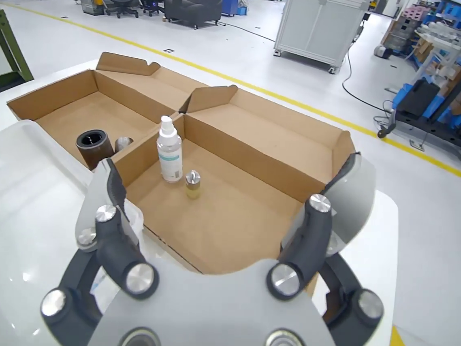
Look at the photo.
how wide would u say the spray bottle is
3.9 centimetres

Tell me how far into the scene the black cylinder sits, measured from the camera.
32.1 centimetres

